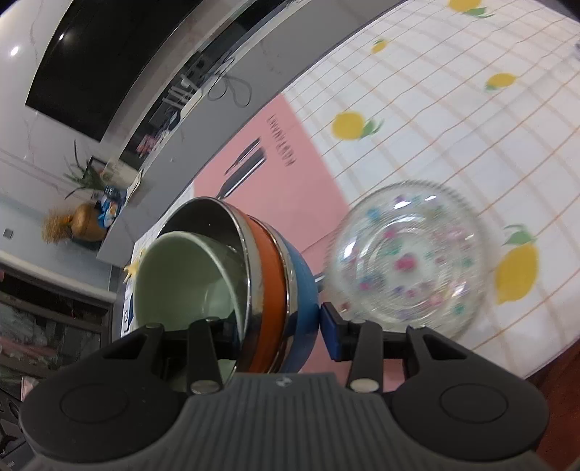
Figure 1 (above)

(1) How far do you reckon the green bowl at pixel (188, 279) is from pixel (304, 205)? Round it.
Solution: Somewhere around 21 cm.
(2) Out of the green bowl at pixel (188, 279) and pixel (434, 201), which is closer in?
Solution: The green bowl at pixel (188, 279), I think.
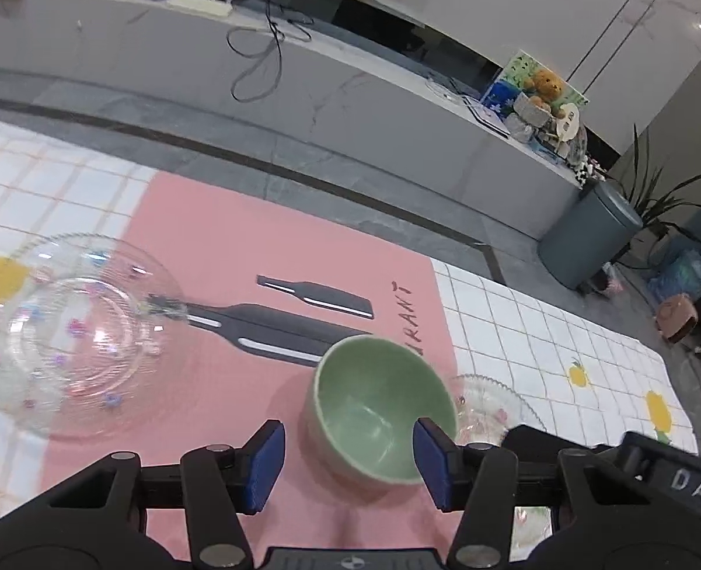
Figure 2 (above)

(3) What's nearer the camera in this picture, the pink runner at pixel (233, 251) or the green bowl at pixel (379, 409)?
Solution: The green bowl.
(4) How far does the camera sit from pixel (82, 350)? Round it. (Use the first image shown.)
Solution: The camera is 200 cm from pixel (82, 350).
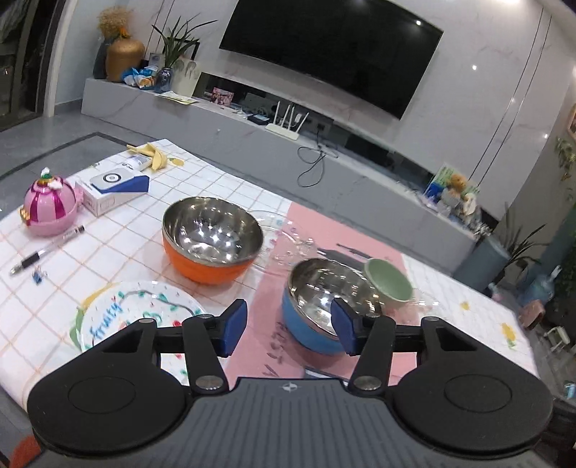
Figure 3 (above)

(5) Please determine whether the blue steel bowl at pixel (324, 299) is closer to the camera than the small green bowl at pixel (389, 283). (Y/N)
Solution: Y.
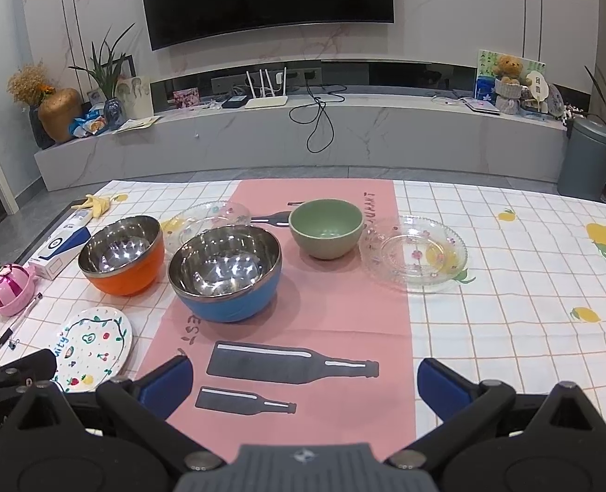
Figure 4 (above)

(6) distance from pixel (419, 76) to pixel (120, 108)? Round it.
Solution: About 162 cm.
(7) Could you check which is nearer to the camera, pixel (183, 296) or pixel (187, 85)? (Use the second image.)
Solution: Looks like pixel (183, 296).
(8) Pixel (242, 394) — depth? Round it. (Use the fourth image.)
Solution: It's about 31 cm away.
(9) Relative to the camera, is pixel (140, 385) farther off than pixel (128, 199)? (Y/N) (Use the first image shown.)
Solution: N.
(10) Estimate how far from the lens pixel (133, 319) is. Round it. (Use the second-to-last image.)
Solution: That's 24 cm.
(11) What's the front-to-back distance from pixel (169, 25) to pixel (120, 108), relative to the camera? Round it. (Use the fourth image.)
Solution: 27 cm, approximately.
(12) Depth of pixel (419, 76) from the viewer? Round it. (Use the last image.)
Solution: I'd estimate 156 cm.
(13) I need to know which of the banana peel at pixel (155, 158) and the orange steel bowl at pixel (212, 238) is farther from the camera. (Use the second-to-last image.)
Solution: Probably the banana peel.
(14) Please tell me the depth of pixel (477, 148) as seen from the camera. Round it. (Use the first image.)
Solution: It's about 21 cm away.
